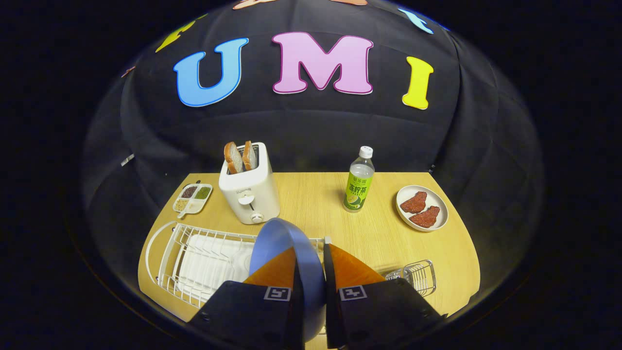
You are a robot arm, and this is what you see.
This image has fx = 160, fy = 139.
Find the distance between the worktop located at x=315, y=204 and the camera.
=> 46.1 centimetres
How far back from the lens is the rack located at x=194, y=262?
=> 26.1 centimetres
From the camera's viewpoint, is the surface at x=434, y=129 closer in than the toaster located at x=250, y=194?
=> no
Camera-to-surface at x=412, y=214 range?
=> 41.2 centimetres
